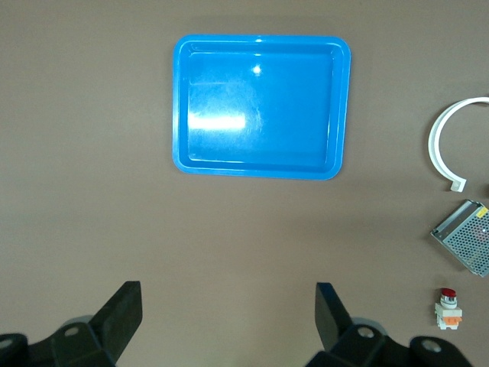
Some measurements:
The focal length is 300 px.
If x were measured leftward from the right edge, which of the curved clip and the image centre would have the higher x, the object or the centre?
the centre
To turn away from the curved clip, should the wrist camera pan right or left?
left
